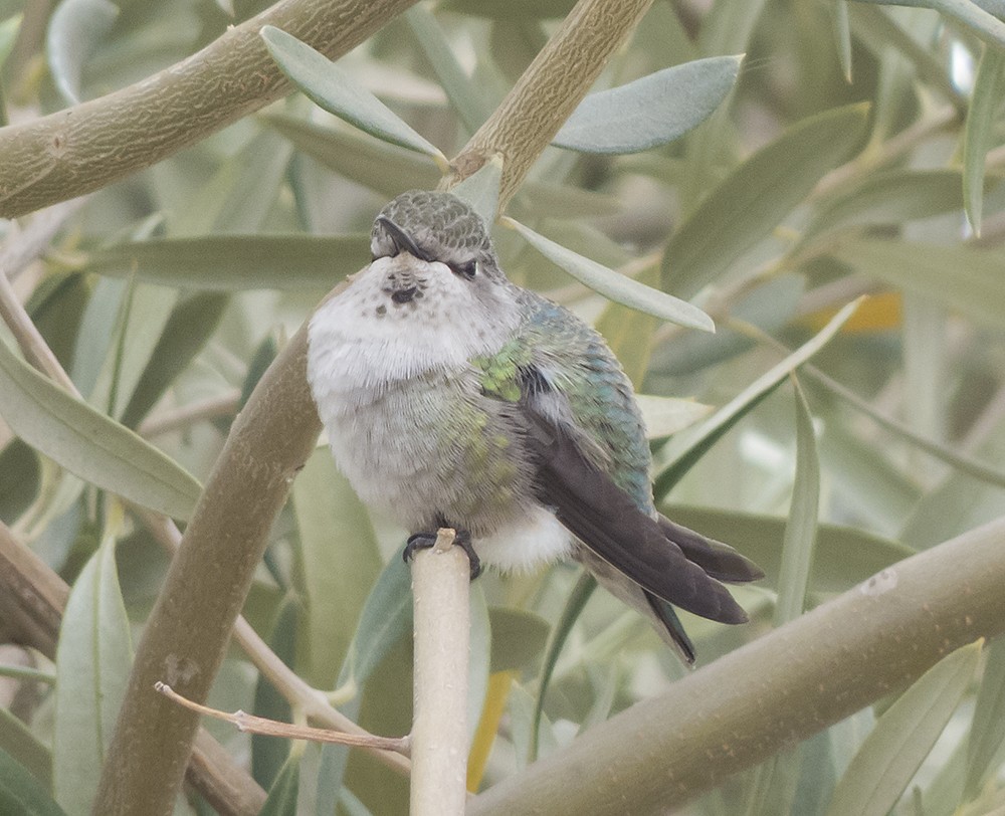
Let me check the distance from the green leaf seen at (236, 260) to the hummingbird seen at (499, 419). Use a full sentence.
Between the green leaf seen at (236, 260) and the hummingbird seen at (499, 419), the distance is 4.4 cm.
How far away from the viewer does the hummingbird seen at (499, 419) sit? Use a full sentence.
The photo places the hummingbird seen at (499, 419) at a depth of 22.8 cm.
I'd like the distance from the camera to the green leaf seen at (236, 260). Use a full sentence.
The green leaf seen at (236, 260) lies at roughly 25.3 cm from the camera.
